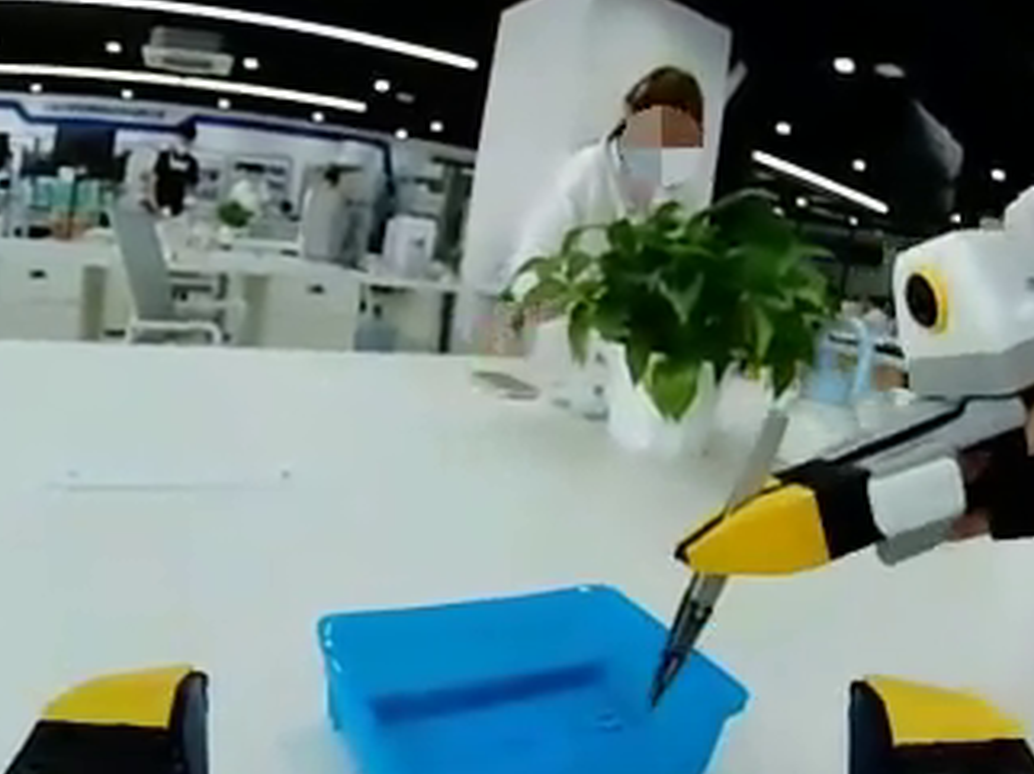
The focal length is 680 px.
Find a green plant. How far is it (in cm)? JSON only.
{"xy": [701, 290], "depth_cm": 71.2}
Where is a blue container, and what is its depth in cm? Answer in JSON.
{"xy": [492, 721], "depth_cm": 30.4}
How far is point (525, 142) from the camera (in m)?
3.233
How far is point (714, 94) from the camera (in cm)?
326.0
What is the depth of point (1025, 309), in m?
0.200
